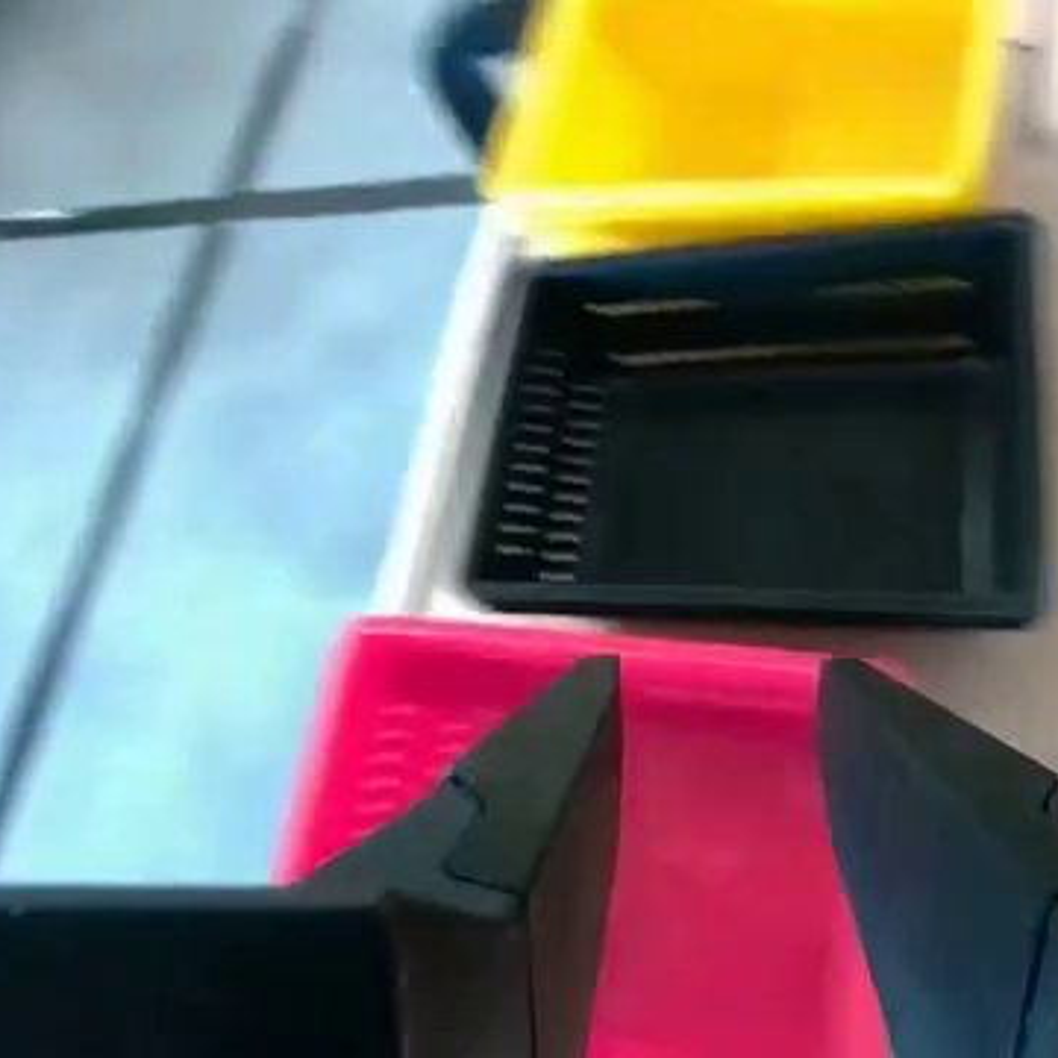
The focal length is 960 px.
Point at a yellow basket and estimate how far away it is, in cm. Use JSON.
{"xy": [724, 119], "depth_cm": 38.6}
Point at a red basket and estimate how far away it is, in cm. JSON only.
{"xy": [733, 974], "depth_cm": 28.2}
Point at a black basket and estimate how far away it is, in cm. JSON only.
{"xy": [765, 465], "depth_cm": 36.1}
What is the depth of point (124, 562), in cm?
168.8
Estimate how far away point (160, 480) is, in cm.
173.7
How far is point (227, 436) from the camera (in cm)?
172.4
